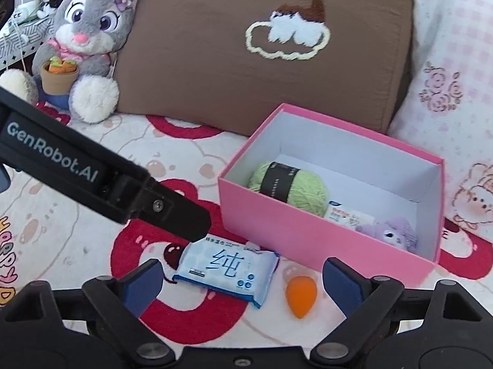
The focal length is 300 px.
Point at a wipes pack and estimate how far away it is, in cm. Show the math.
Location: (221, 264)
Edges: (182, 252), (270, 281)
Apparent size = √((270 - 182)² + (281 - 252)²) = 93 px
Real size ≈ 12.6 cm
Depth = focal length · real size / apparent size = 300 · 12.6 / 93 = 40.6 cm
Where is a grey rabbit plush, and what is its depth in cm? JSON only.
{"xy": [94, 18], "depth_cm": 53.3}
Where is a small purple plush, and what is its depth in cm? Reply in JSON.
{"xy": [395, 231], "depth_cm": 39.3}
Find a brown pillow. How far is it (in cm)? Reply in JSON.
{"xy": [223, 44], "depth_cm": 51.4}
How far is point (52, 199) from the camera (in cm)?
48.2
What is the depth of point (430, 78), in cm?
38.1
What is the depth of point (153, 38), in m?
0.585
